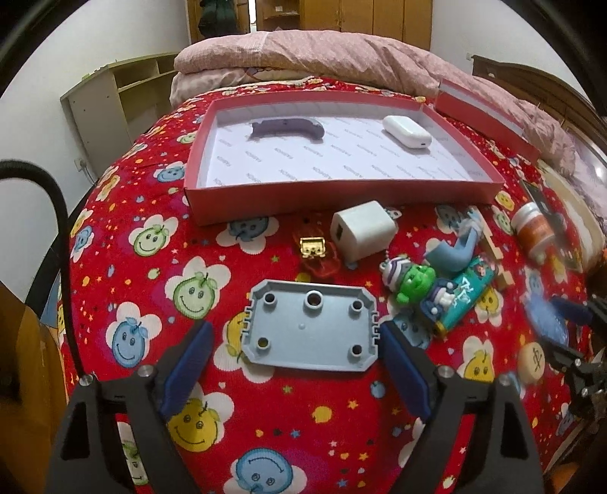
Query: How much distance separates the camera from the surface at (x=346, y=360) in millimetres?
Result: The camera's distance to the surface at (x=346, y=360) comes out to 101 mm.
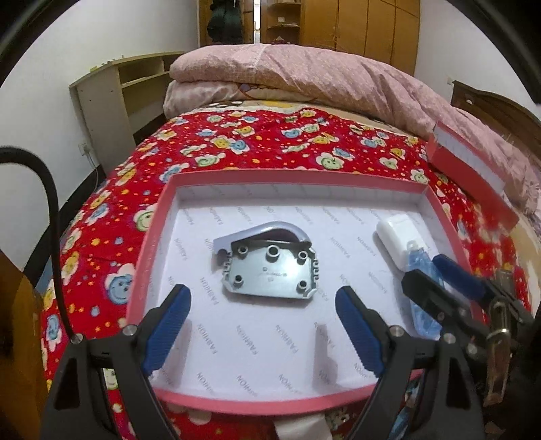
Query: How much distance separates the camera from the surface at (x=298, y=142) in millimetres?
Result: The camera's distance to the surface at (x=298, y=142) comes out to 299 mm.
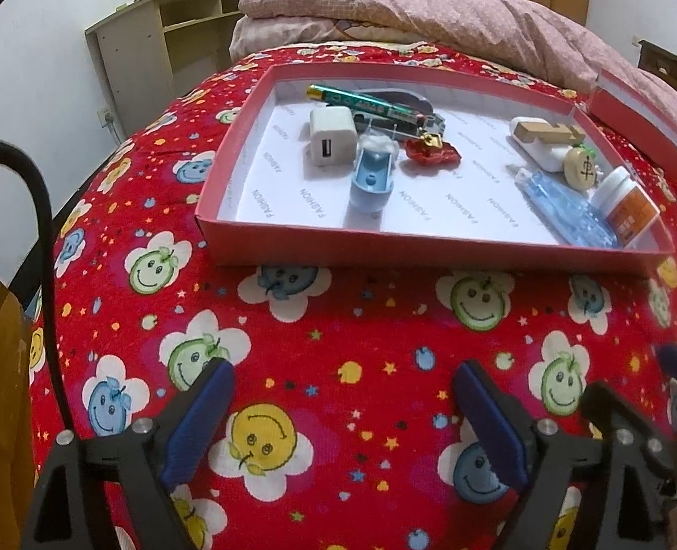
Query: How much distance separates the camera from the surface at (x=425, y=49) in millimetres?
Result: The camera's distance to the surface at (x=425, y=49) comes out to 391 mm.
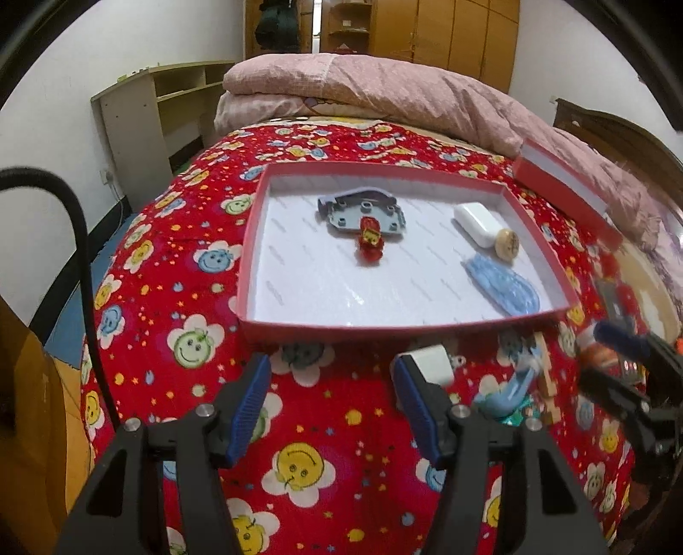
Query: How much distance separates the camera from the surface at (x=487, y=359) in millimetres?
Result: The camera's distance to the surface at (x=487, y=359) comes out to 159 mm.
